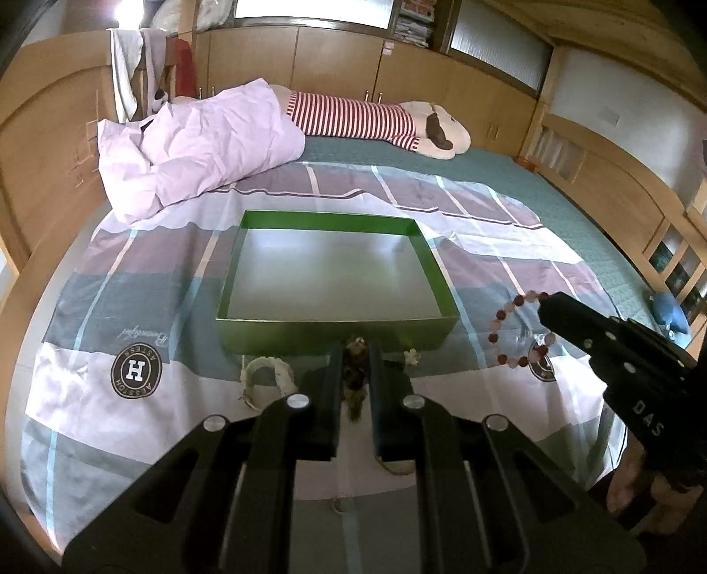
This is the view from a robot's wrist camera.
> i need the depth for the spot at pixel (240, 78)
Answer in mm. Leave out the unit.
854
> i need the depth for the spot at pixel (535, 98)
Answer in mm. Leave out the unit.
1126
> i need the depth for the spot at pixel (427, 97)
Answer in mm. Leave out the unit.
1093
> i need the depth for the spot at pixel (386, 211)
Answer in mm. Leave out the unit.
554
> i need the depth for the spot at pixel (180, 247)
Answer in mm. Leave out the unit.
393
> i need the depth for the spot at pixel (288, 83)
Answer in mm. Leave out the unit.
935
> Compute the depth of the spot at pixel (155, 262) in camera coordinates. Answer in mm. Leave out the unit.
364
